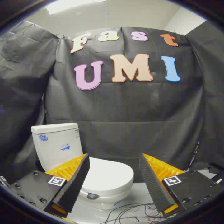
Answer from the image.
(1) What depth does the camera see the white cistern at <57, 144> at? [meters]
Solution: 0.522 m
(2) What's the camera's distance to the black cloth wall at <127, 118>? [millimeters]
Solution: 824 mm
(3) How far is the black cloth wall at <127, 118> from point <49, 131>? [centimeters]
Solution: 59.0 cm
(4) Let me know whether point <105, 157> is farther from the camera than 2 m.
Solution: no
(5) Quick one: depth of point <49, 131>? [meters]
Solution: 0.500 m
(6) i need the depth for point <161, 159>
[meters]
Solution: 0.757 m
